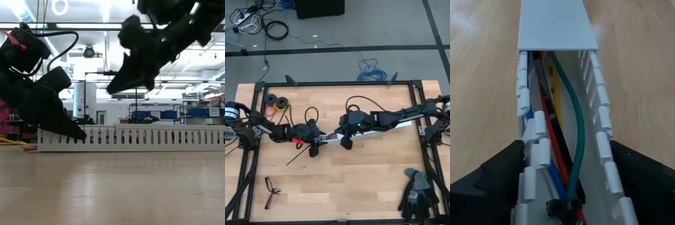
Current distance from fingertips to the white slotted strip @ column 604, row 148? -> I estimate 2.5 centimetres.
